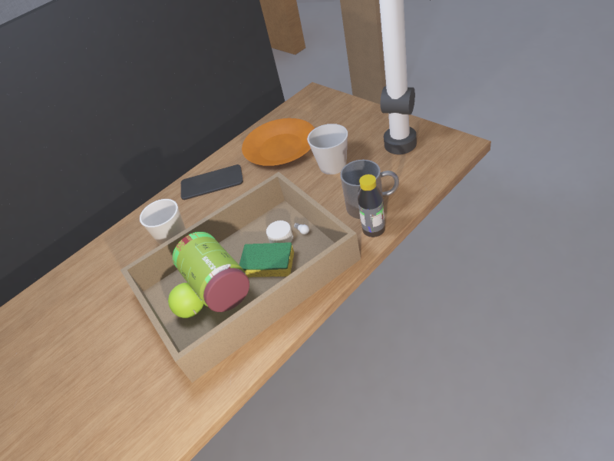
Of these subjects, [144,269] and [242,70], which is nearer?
[144,269]

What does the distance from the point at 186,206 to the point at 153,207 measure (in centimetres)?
14.1

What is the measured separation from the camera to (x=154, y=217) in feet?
3.302

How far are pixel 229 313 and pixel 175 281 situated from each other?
156 millimetres

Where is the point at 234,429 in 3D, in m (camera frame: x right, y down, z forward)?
(-0.242, 0.663, 1.593)

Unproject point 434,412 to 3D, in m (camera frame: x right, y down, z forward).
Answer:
(0.401, 0.576, 1.508)

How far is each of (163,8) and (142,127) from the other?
0.302 meters

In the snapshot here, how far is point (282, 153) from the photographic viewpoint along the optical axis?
3.931 ft

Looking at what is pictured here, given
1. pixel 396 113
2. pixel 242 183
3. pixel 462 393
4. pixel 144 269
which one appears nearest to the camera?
pixel 144 269

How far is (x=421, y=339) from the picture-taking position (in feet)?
5.528

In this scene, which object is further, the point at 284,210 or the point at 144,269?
the point at 284,210

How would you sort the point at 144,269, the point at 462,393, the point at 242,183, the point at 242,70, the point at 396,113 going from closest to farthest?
the point at 144,269 < the point at 396,113 < the point at 242,183 < the point at 242,70 < the point at 462,393

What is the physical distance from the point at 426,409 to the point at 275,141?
96.5 cm

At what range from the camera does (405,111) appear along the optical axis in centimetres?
103.1

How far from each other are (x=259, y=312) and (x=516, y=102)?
2201 millimetres

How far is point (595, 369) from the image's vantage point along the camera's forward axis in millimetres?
1506

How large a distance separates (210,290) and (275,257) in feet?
0.569

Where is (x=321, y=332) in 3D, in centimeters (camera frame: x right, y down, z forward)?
(5.6, 38.0, 178.2)

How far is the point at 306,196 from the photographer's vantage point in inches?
38.02

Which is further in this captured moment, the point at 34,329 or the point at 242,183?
the point at 242,183

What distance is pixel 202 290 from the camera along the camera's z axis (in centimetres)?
80.3

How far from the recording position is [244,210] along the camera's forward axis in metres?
1.021

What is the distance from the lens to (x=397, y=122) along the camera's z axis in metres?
1.065
